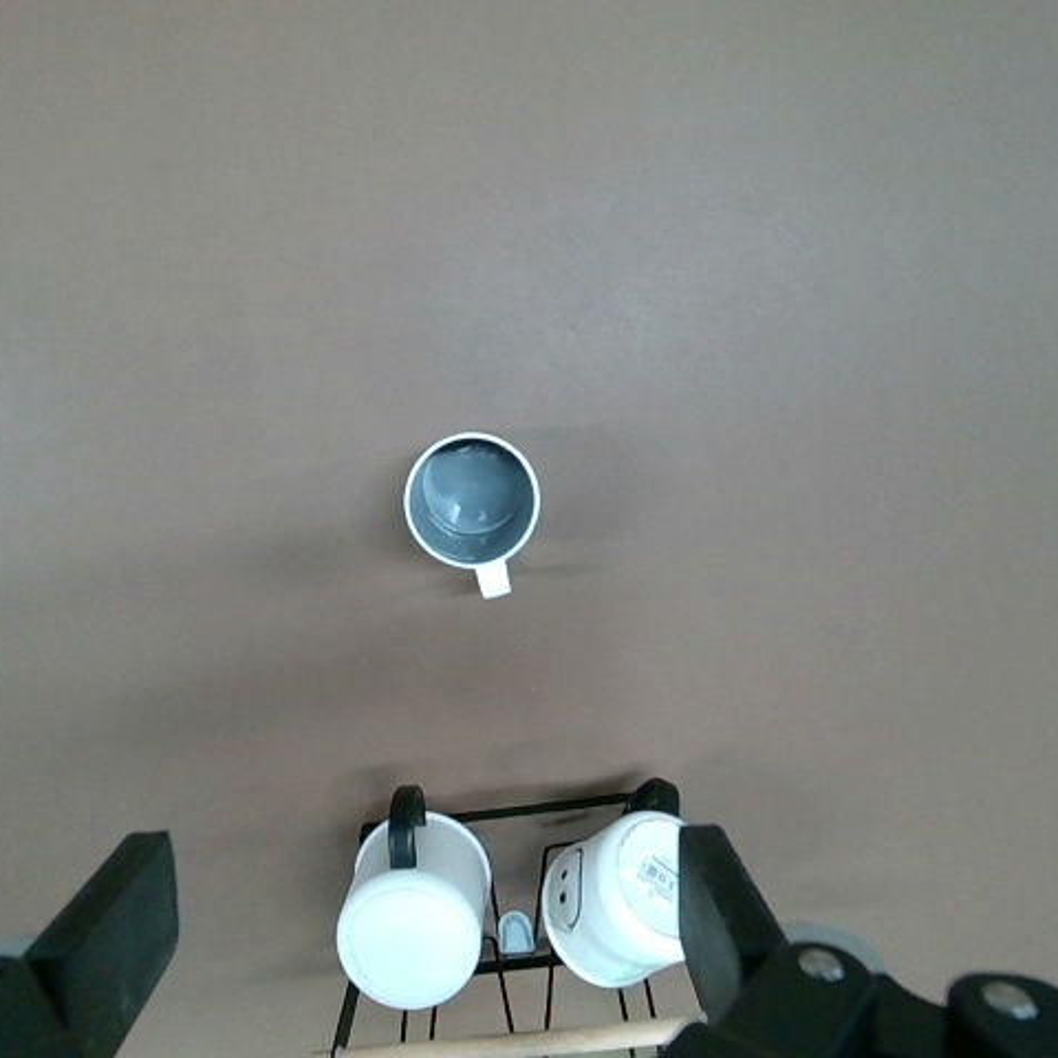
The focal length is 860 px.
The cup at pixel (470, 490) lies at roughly 60.9 cm from the camera.
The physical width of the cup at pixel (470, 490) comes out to 9.4 cm.
